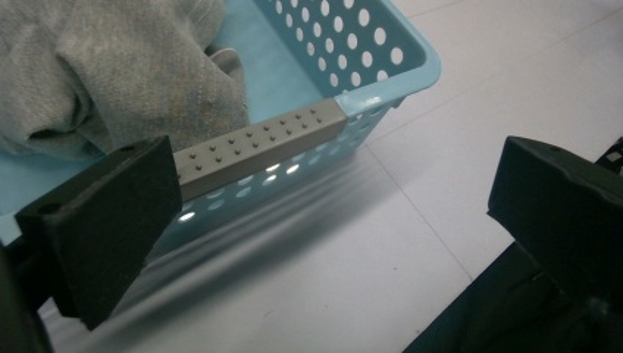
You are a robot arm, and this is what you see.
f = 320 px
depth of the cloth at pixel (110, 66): 122 millimetres
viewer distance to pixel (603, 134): 285 millimetres
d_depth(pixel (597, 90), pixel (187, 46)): 183 millimetres
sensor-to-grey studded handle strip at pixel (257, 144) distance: 101 millimetres
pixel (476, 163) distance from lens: 230 millimetres
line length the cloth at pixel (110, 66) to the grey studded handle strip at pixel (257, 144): 71 millimetres
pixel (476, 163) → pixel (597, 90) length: 200 millimetres
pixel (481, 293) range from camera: 201 millimetres
